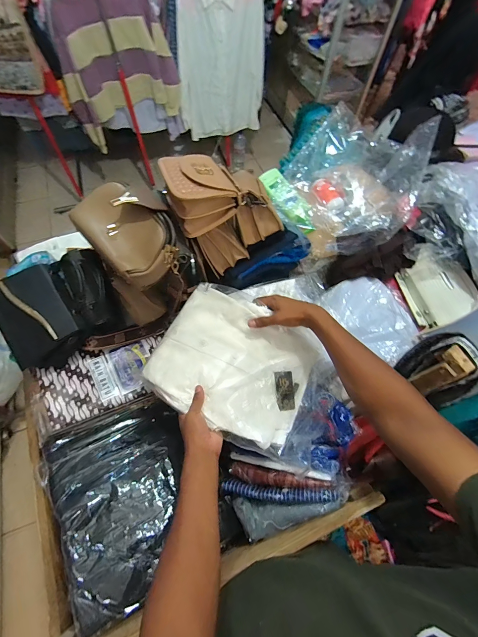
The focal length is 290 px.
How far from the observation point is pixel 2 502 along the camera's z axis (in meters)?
1.176

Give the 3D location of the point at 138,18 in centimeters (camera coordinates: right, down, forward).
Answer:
(-46.7, -139.9, 136.5)

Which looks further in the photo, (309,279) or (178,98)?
(178,98)

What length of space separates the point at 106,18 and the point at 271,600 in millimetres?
2083

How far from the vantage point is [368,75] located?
2055mm

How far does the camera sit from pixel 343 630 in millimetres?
246

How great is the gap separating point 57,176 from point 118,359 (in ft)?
7.503

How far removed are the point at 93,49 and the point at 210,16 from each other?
1.977 ft

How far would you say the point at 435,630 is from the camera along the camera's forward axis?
8.39 inches

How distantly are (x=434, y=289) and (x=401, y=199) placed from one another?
225mm

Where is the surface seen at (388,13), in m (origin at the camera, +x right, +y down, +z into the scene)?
(0.874, -1.778, 1.710)

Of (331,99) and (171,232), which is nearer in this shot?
(171,232)

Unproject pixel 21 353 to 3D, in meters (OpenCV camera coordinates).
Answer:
(-0.443, 0.071, 0.597)

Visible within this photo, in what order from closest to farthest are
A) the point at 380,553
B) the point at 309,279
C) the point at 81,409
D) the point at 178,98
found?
the point at 81,409 < the point at 309,279 < the point at 380,553 < the point at 178,98

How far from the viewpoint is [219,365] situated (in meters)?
0.595

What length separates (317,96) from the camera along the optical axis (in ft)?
6.820

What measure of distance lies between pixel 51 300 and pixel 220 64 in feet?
5.670

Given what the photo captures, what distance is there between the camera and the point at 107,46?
1435mm

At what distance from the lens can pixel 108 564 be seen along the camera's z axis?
1.578 feet

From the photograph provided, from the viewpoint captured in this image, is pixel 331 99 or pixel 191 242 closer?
pixel 191 242

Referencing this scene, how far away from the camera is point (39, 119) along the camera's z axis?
161.6cm

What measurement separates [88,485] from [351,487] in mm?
492

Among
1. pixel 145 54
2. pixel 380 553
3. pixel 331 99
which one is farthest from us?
pixel 331 99
